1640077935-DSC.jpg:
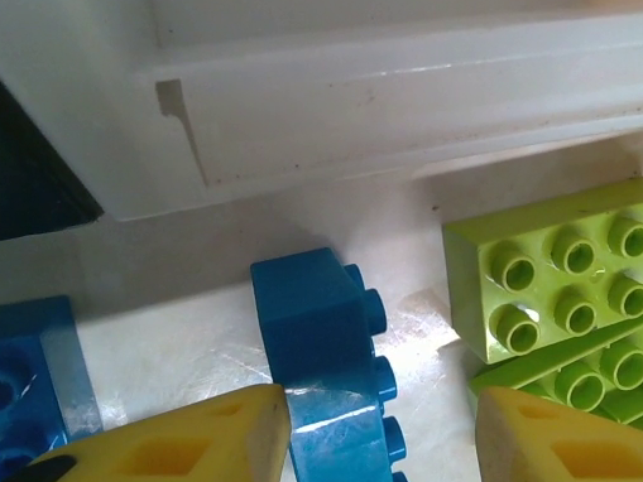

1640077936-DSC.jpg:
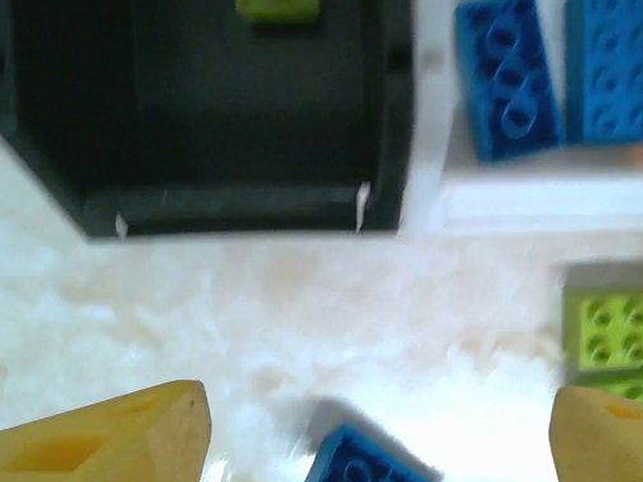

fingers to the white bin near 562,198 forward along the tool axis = 4.1 inches.
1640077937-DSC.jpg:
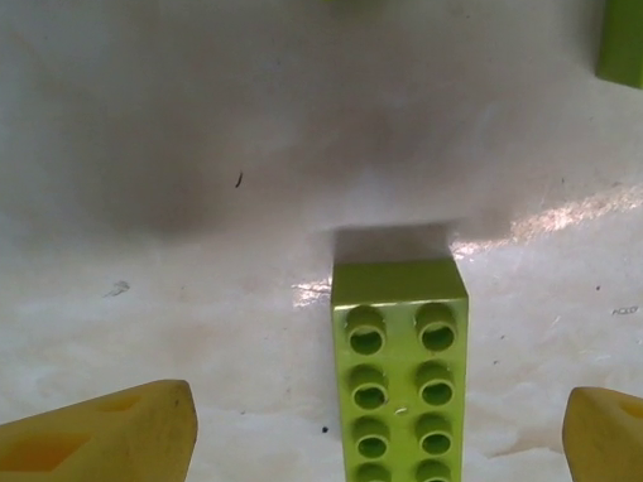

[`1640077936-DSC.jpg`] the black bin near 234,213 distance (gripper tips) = 4.3 inches.
